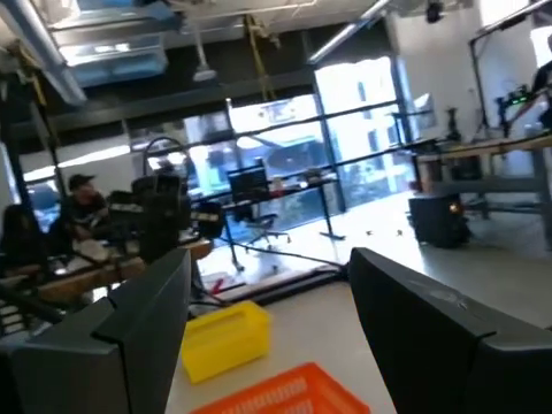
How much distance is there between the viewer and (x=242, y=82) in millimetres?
4543

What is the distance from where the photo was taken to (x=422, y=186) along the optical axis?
419.2 centimetres

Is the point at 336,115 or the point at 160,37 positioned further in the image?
the point at 336,115

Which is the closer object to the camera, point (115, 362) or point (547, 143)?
point (115, 362)

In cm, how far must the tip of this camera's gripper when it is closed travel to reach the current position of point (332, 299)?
65.5

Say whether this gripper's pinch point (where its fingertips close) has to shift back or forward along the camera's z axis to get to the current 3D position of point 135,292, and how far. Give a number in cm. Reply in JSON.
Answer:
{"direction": "back", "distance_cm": 3.5}

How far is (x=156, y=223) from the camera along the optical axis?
0.574 metres

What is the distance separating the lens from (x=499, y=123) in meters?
3.841

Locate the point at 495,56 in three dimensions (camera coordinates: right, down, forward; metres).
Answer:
(2.396, -1.650, 4.289)

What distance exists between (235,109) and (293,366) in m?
4.246

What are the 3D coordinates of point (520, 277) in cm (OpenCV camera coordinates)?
(161.3, 46.9, 261.5)

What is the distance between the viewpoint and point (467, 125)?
14.172 ft

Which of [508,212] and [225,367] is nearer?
[225,367]

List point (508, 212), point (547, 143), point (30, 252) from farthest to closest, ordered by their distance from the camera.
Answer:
point (508, 212) → point (547, 143) → point (30, 252)

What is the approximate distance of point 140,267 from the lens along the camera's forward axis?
5.250 ft

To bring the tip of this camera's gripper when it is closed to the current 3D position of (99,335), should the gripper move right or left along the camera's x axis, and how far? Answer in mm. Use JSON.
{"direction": "left", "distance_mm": 30}

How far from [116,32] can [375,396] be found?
391.2cm

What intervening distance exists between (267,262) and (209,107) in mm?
1956

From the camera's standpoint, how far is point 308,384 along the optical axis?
0.415m

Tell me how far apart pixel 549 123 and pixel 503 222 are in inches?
38.01

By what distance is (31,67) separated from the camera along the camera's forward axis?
3571 millimetres

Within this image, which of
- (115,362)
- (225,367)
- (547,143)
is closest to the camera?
(115,362)

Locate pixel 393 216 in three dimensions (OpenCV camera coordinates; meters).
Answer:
(1.376, 0.114, 4.550)

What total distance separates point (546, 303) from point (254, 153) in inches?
125.02

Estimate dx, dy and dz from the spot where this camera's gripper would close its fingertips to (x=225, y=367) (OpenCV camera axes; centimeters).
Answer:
(-7.5, 21.8, 43.7)

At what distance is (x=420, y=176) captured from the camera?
4.276m

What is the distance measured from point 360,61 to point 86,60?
3.258 m
